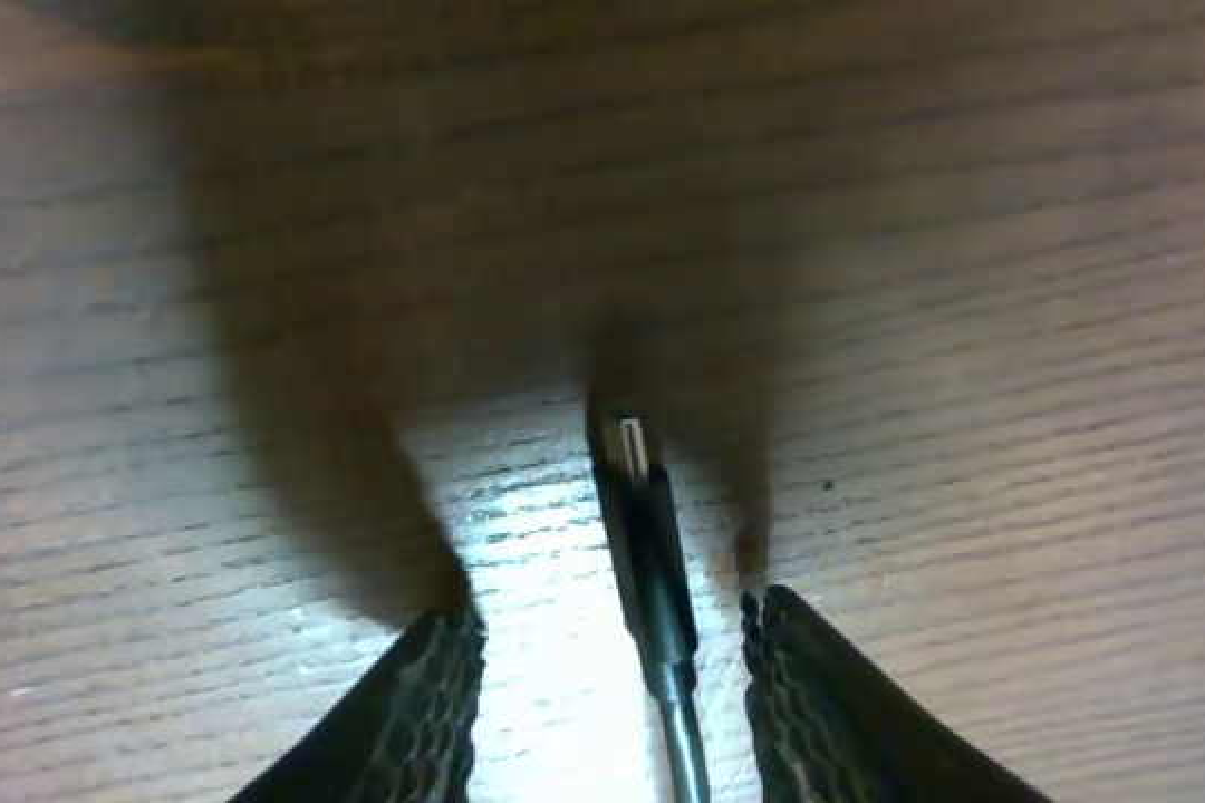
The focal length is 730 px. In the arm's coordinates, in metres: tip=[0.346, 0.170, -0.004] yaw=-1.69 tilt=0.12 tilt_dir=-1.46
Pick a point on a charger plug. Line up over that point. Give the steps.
Charger plug: pixel (643, 536)
Going straight down, the gripper lands at: (582, 630)
Error right in the picture ≈ 0.006 m
Error up in the picture ≈ 0.021 m
Picture right, in the arm's axes = (cos(yaw), sin(yaw)) = (cos(-1.69), sin(-1.69)) = (-0.119, -0.993)
Picture up, in the arm's axes = (-sin(yaw), cos(yaw)) = (0.993, -0.119)
Move = error right × picture right + error up × picture up = 0.006 × (-0.119, -0.993) + 0.021 × (0.993, -0.119) = (0.020, -0.008) m
New position = tip + move = (0.346, 0.170) + (0.020, -0.008) = (0.366, 0.162) m
Length of the move = √(0.020² + (-0.008)²) = 0.022 m
Lined up to begin with (within 0.02 m)? 0.022 ≥ 0.02, so no
